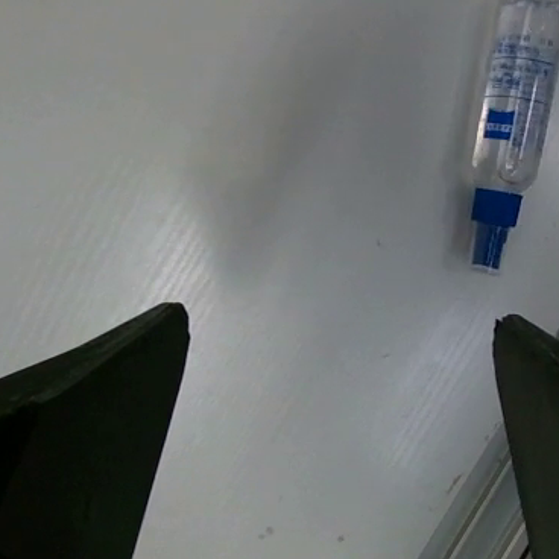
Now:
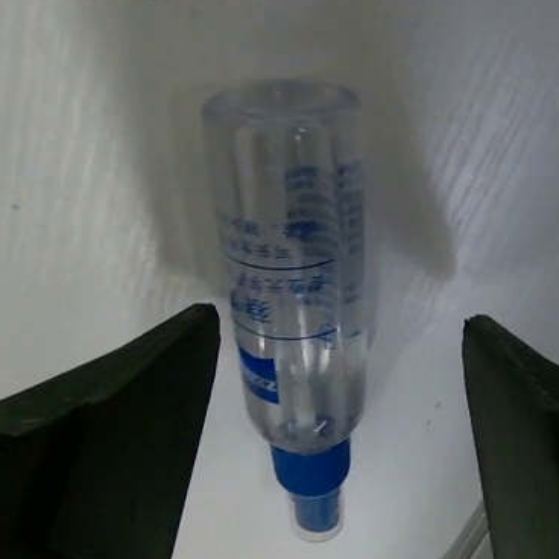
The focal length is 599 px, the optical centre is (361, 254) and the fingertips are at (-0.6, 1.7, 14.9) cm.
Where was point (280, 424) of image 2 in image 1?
[503, 160]
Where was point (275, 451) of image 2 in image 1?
[480, 193]
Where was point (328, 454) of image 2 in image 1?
[515, 197]
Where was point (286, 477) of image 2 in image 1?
[485, 211]
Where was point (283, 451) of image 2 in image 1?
[488, 190]
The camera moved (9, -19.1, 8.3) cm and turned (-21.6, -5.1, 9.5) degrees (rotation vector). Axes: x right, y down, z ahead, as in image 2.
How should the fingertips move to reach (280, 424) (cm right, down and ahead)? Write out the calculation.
Match in image 1: (503, 160)
Lens distortion: small
Without the rotation = (503, 160) rotated by (21.6, 5.1, -9.5) degrees = (546, -138)
Parallax in y = -138 − 424 = -562 px
Pixels from centre = -138 − 254 = -392 px
Depth = (focal length × move down − pixels from centre × move ahead) / parallax = (599 × (-19.1) − (-392) × 8.3) / (-562) = (-11440.9 − (-3253.6)) / (-562) = -8187.3 / (-562) = 14.6 cm
Right of the camera = (x − centre x) × depth / focal length = (280 − 361) × 14.6 / 599 = -2.0 cm
Down from the camera = (y − centre y) × depth / focal length = (424 − 254) × 14.6 / 599 = 4.1 cm
From the fingertips = (right, down, depth) − fingertips = (-2.0, 4.1, 14.6) − (-0.6, 1.7, 14.9) = (-1.4, 2.4, -0.3) cm
Between the fingers? maybe
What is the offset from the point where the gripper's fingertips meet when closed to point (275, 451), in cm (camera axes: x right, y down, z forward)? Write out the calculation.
Match in image 1: (480, 193)
Lens distortion: small
Without the rotation = (480, 193) rotated by (21.6, 5.1, -9.5) degrees = (522, -88)
Parallax in y = -88 − 451 = -539 px
Pixels from centre = -88 − 254 = -342 px
Depth = (focal length × move down − pixels from centre × move ahead) / parallax = (599 × (-19.1) − (-342) × 8.3) / (-539) = (-11440.9 − (-2838.6)) / (-539) = -8602.3 / (-539) = 16.0 cm
Right of the camera = (x − centre x) × depth / focal length = (275 − 361) × 16.0 / 599 = -2.3 cm
Down from the camera = (y − centre y) × depth / focal length = (451 − 254) × 16.0 / 599 = 5.3 cm
From the fingertips = (right, down, depth) − fingertips = (-2.3, 5.3, 16.0) − (-0.6, 1.7, 14.9) = (-1.7, 3.6, 1.1) cm
Between the fingers? no
